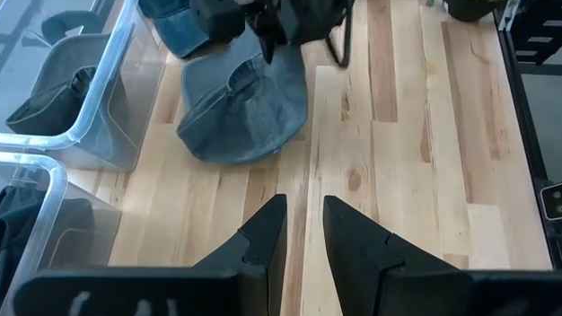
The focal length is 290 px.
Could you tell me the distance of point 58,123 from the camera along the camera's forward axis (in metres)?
0.41

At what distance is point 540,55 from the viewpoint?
0.68 meters

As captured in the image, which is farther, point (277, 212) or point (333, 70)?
point (333, 70)

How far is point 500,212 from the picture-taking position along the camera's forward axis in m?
0.39

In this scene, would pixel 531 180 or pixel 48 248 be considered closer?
pixel 48 248

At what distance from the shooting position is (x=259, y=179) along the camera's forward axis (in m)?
0.43

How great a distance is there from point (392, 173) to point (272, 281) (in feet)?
1.30

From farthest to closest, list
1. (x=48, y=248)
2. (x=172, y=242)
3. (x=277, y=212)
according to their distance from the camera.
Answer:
(x=172, y=242), (x=48, y=248), (x=277, y=212)

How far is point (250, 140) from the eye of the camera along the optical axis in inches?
16.81

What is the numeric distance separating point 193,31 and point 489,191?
1.719ft

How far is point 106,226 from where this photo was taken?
38.6cm

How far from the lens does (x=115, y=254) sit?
1.296 feet

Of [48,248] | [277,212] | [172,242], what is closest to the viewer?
[277,212]

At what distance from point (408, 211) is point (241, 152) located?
0.814 ft

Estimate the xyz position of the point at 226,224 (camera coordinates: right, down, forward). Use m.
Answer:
(-0.076, 0.093, 0.404)

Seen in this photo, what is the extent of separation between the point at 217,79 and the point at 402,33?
34.1 cm

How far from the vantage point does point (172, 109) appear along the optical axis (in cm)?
48.0

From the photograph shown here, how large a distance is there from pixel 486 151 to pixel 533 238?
0.13 metres

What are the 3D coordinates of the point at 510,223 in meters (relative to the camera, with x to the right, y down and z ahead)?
(0.311, 0.089, 0.387)

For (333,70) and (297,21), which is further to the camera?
(333,70)

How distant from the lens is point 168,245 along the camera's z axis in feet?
1.30

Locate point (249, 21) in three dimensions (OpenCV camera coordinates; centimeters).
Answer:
(-3.6, -15.4, 32.9)

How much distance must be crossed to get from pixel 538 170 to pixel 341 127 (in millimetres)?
287
